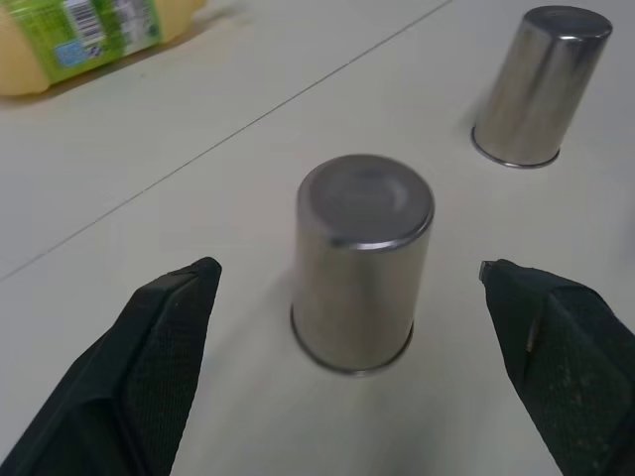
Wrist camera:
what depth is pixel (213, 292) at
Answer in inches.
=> About 3.8 inches from the camera.
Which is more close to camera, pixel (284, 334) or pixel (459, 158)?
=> Pixel (284, 334) is in front.
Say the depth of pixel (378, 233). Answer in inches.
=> It's 5.1 inches away.
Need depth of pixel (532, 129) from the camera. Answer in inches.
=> Approximately 9.6 inches.
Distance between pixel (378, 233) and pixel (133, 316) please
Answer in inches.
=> My estimate is 3.2 inches.
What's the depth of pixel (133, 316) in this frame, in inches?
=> Around 2.7 inches.
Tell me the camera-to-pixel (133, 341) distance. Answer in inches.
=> 2.5 inches, roughly.
